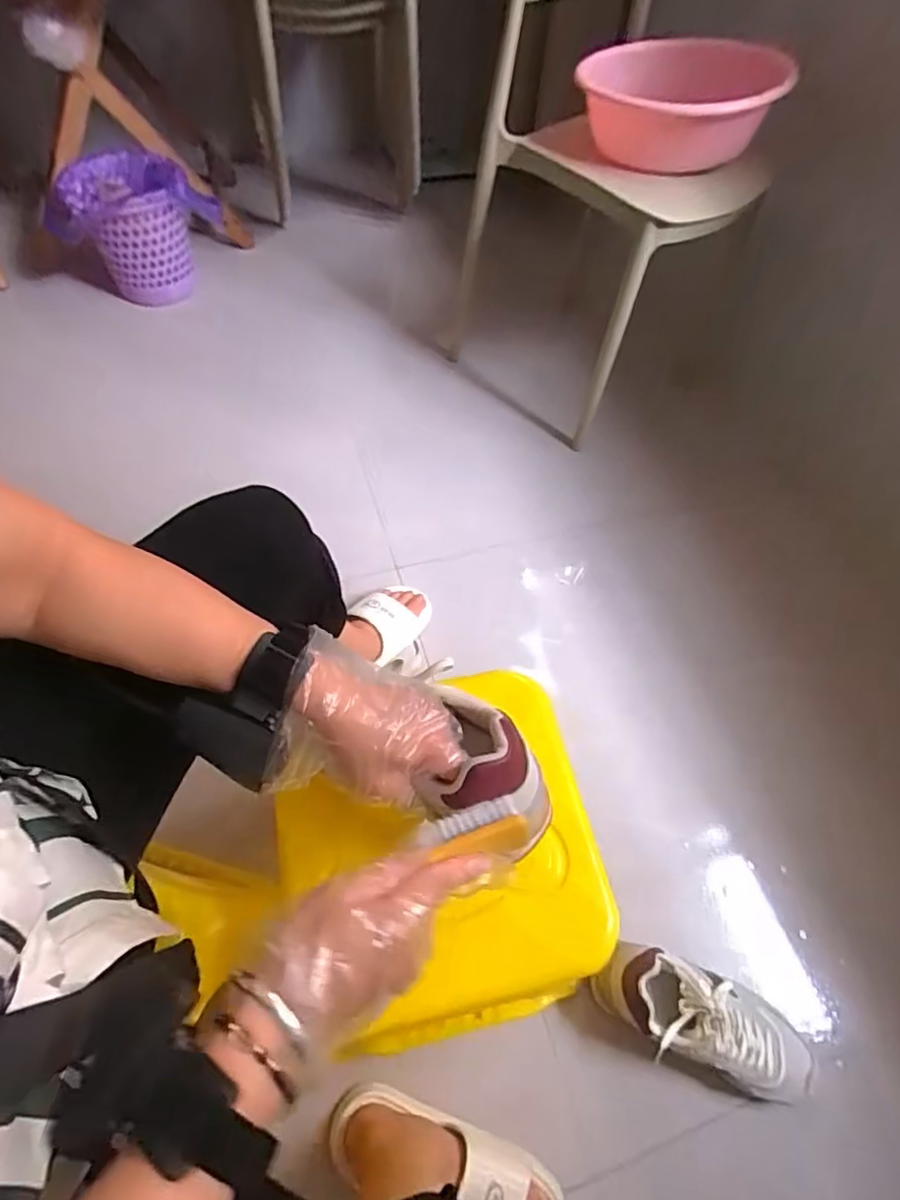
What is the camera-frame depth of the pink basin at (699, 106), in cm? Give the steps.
Opposite edges: (574, 80), (797, 80)
True size across the line of sight ≈ 34.1 cm
Size in the image = 797 - 574 = 223 px
Focal length ≈ 590 px
Distance from the camera = focal length · true size / size in the image = 590 · 34.1 / 223 = 90.2 cm
